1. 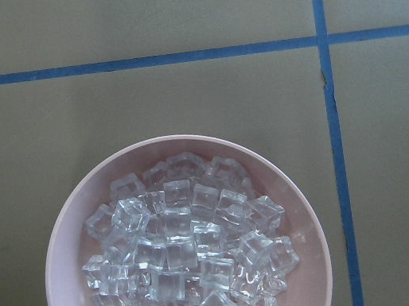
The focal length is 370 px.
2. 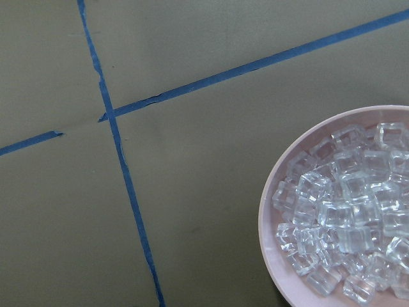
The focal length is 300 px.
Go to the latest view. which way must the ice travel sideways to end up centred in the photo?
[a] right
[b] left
[b] left
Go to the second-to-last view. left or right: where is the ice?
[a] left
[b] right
[a] left
